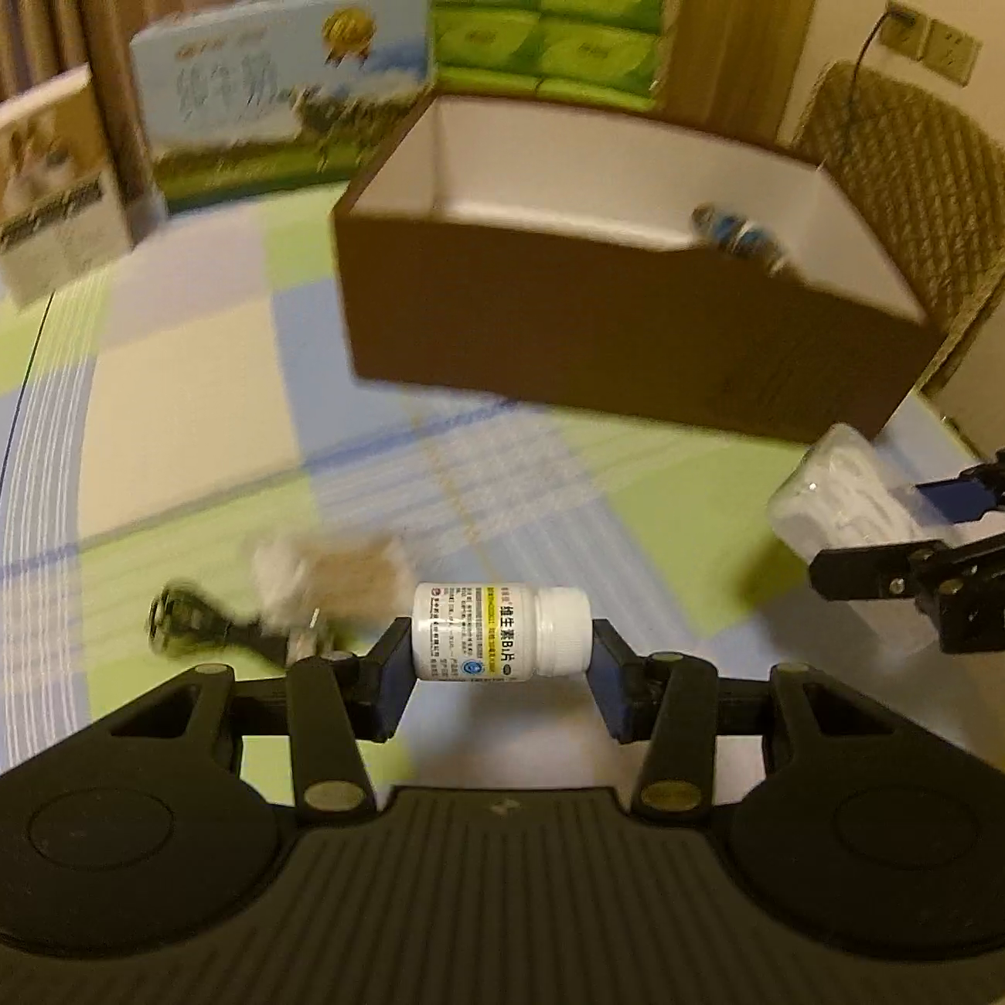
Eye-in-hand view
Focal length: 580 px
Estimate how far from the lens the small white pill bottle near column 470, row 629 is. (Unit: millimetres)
The z-distance from the camera to the small white pill bottle near column 470, row 629 is 140 mm.

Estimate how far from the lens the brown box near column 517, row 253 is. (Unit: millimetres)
The z-distance from the camera to the brown box near column 517, row 253 is 257 mm.

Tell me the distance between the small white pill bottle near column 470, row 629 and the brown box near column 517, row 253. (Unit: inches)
The small white pill bottle near column 470, row 629 and the brown box near column 517, row 253 sit about 7 in from each other.

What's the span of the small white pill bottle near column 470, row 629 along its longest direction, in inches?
The true length of the small white pill bottle near column 470, row 629, not its pixel size, is 2 in.

